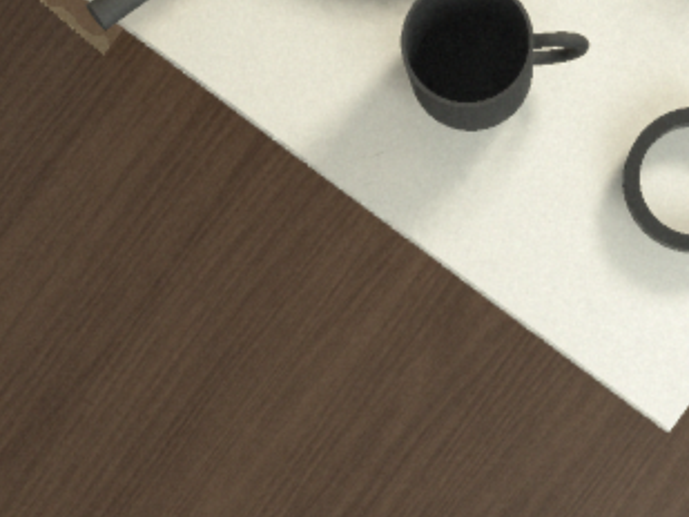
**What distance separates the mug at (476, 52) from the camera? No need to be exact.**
1.4 m, roughly.

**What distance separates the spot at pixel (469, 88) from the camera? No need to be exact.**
1.4 m, roughly.

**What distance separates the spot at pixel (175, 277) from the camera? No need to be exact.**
2.1 m, roughly.

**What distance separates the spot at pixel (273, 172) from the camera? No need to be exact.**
2.1 m, roughly.

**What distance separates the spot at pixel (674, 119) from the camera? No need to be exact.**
1.3 m, roughly.

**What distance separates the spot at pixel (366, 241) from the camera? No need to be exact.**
2.1 m, roughly.

